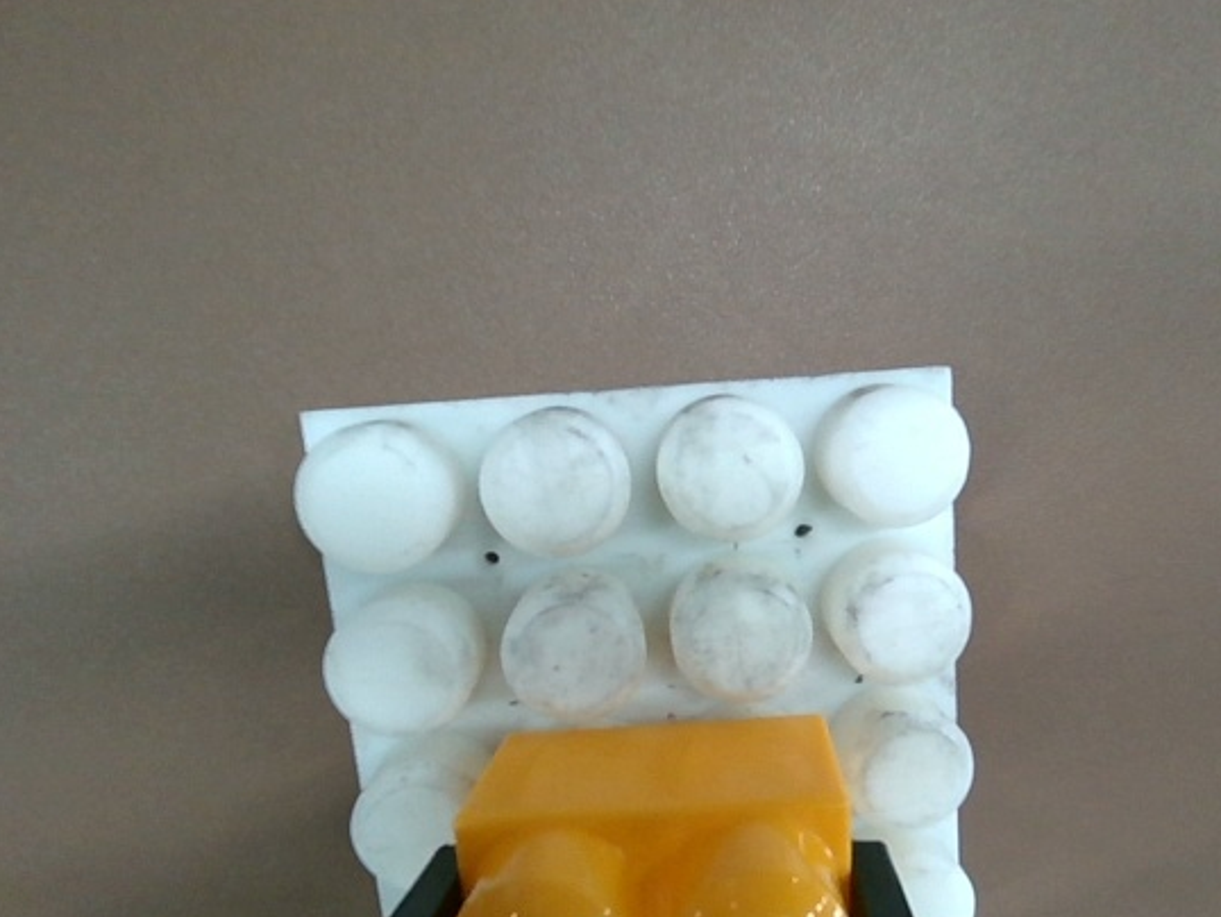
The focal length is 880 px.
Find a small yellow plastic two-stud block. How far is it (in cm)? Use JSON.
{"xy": [670, 854], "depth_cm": 13.5}
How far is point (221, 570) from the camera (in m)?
0.177
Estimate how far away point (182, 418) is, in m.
0.170
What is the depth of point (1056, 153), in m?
0.177
